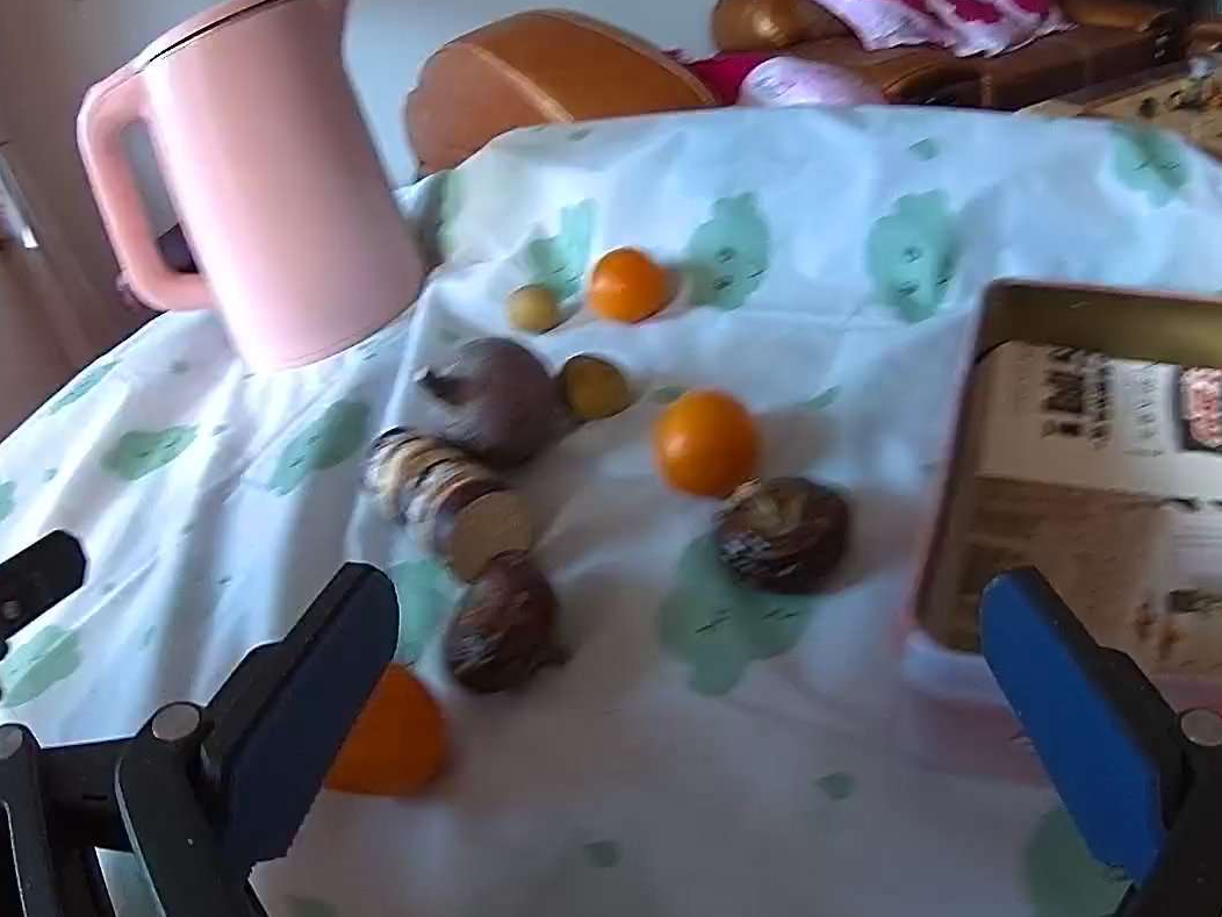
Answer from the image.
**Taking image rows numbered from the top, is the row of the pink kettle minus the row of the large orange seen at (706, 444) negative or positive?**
Negative

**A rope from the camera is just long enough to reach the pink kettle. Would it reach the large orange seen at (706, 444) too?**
Yes

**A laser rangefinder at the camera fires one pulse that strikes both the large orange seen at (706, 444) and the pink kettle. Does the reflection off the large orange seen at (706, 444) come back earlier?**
Yes

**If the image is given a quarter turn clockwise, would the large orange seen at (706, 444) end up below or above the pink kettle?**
Below

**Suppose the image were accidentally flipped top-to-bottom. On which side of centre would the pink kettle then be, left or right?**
Left

